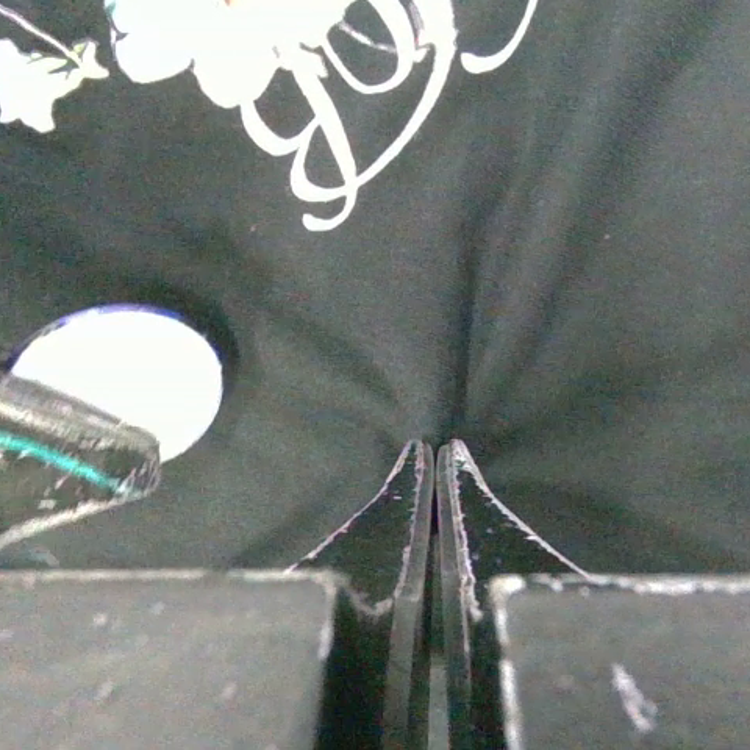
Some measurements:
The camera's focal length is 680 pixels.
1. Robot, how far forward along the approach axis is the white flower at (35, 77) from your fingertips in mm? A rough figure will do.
72 mm.
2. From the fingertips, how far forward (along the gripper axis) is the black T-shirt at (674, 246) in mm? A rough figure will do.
34 mm.
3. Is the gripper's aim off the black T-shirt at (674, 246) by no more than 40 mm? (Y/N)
N.
